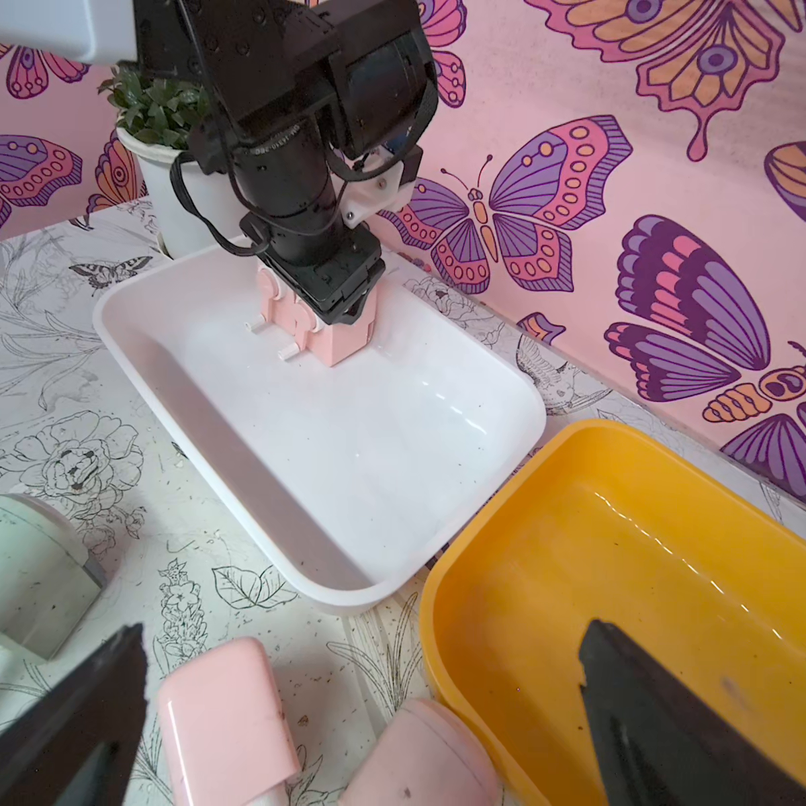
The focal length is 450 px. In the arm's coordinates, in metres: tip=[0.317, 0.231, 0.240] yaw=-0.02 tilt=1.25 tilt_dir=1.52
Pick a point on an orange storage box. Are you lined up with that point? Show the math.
Orange storage box: pixel (709, 627)
Spot straight below the gripper: (323, 794)
Offset right in the image ≈ 0.273 m
Offset up in the image ≈ 0.092 m
Image right, in the arm's axes = (cos(yaw), sin(yaw)) = (cos(-0.02), sin(-0.02)) = (1.000, -0.020)
Image up, in the arm's axes = (-sin(yaw), cos(yaw)) = (0.020, 1.000)
Move = offset right × image right + offset up × image up = 0.273 × (1.000, -0.020) + 0.092 × (0.020, 1.000) = (0.275, 0.087) m
Goal = tip + move = (0.317, 0.231) + (0.275, 0.087) = (0.592, 0.318) m
Distance to move = √(0.275² + 0.087²) = 0.288 m
Lined up (within 0.02 m)? 0.288 ≥ 0.02, so no
